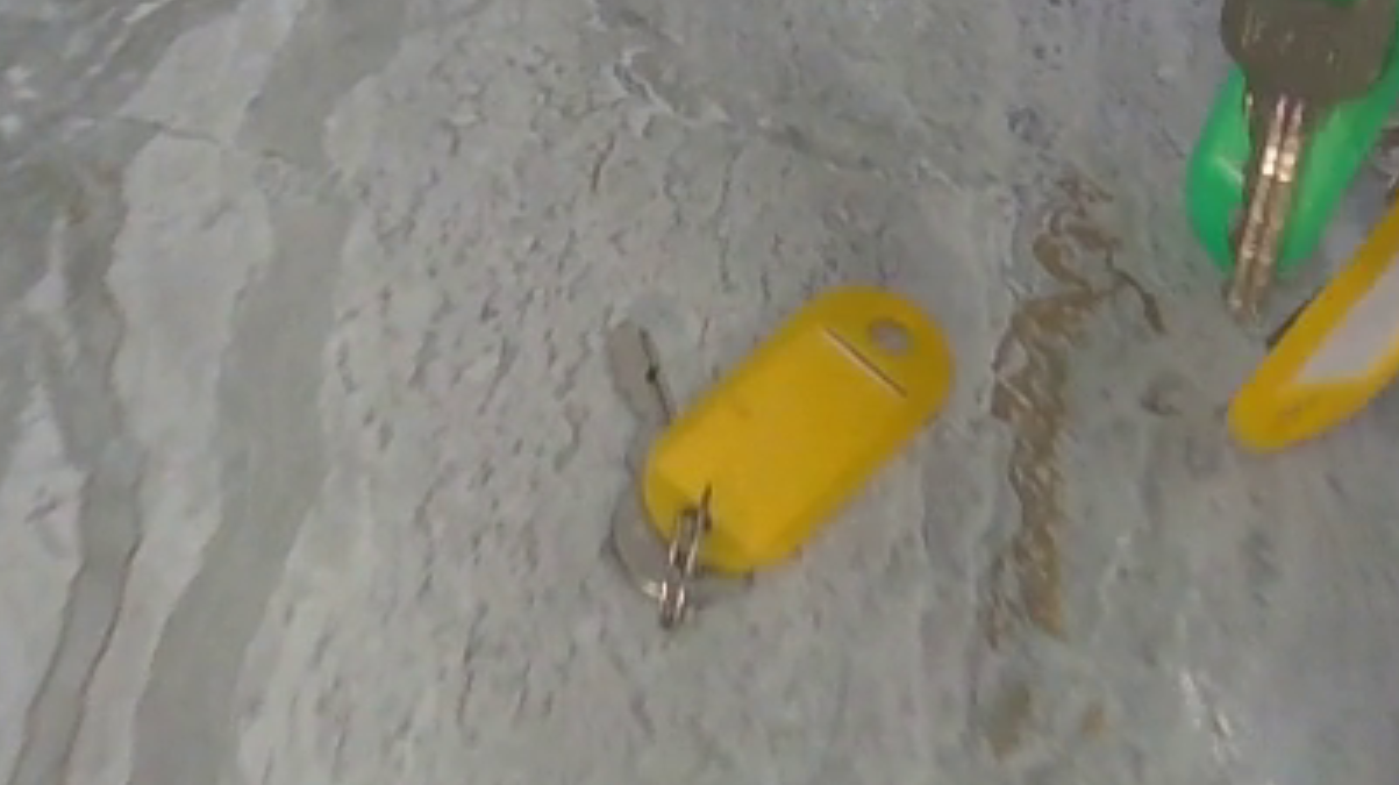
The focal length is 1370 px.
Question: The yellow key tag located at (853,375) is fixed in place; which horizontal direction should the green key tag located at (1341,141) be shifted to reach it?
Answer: left

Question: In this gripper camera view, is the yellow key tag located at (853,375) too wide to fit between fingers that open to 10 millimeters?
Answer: yes

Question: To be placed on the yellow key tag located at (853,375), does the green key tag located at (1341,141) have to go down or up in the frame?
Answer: down

